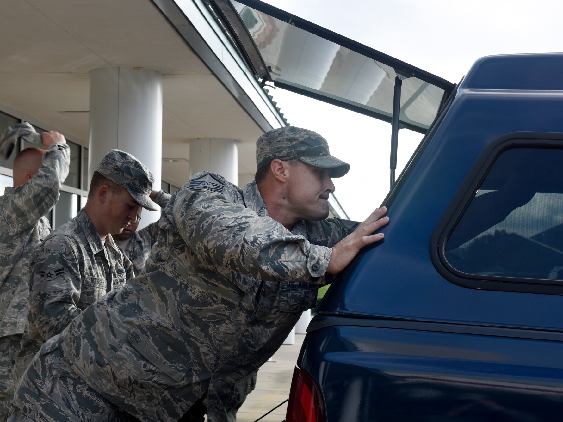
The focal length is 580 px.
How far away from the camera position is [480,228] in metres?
1.37

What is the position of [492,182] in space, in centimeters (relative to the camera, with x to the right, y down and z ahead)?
(51, -7, 140)

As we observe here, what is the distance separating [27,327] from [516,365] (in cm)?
228

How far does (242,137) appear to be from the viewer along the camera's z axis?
980 cm

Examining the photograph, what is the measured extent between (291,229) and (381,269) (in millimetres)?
747

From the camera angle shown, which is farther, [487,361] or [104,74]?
[104,74]

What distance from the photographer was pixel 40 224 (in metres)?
3.84

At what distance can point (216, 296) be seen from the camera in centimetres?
182

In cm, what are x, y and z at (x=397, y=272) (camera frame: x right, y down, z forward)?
(27, 14, 135)

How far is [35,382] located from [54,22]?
3.88m

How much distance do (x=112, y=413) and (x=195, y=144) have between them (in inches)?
323

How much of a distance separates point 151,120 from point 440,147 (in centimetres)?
514

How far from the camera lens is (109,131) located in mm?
6088

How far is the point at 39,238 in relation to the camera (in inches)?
147

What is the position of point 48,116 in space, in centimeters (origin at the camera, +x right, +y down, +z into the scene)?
(-321, -130, 804)

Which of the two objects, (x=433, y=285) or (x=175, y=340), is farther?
(x=175, y=340)

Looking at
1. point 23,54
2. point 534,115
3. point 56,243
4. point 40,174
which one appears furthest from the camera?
point 23,54

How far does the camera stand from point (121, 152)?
288 cm

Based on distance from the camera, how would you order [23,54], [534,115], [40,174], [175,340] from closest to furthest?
[534,115] → [175,340] → [40,174] → [23,54]

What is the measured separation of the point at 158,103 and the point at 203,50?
2.93 feet

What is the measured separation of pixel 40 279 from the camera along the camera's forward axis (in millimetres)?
2532

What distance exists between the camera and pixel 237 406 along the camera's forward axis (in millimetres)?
2119

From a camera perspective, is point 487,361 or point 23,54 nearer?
point 487,361
